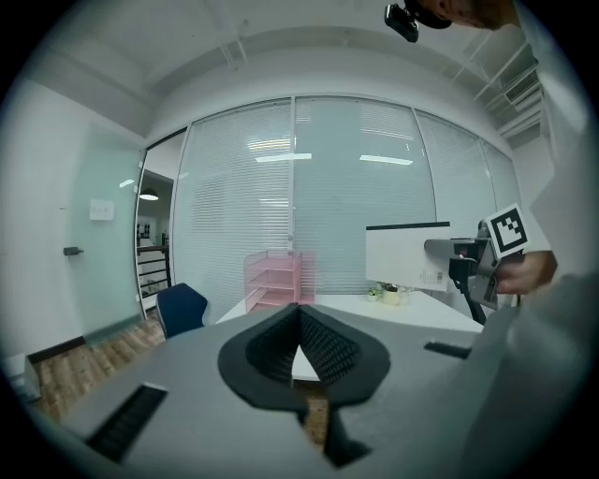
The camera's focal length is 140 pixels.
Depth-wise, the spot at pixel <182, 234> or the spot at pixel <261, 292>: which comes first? spot at pixel <261, 292>
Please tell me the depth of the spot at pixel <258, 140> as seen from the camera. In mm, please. 999
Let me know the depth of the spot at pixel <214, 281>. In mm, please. 992
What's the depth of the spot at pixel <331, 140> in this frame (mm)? 930
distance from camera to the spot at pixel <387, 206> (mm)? 877
